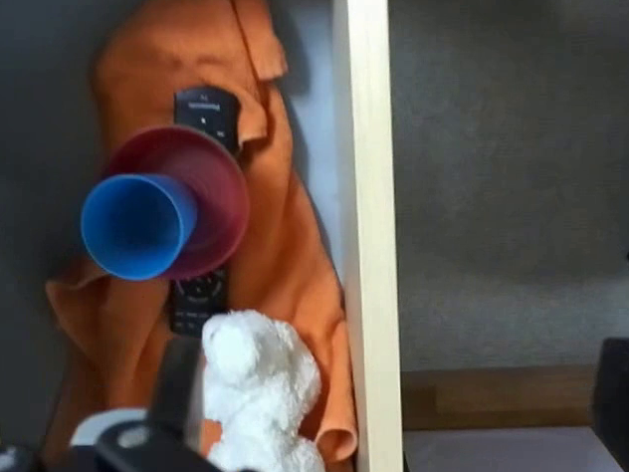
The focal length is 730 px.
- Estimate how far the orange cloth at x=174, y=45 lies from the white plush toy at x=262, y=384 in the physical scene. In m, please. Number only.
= 0.282
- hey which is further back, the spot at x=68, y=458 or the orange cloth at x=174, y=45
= orange cloth at x=174, y=45
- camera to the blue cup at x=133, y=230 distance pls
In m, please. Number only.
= 0.570
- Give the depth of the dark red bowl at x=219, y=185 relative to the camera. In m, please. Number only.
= 0.589
